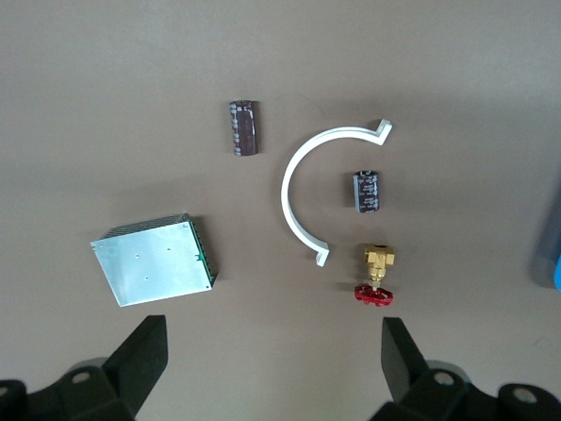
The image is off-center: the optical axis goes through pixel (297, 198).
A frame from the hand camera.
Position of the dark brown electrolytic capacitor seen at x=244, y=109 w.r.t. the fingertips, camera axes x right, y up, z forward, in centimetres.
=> [-4.9, 16.2, 24.7]
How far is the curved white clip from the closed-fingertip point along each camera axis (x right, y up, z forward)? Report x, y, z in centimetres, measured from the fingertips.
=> [10.1, 13.2, 25.5]
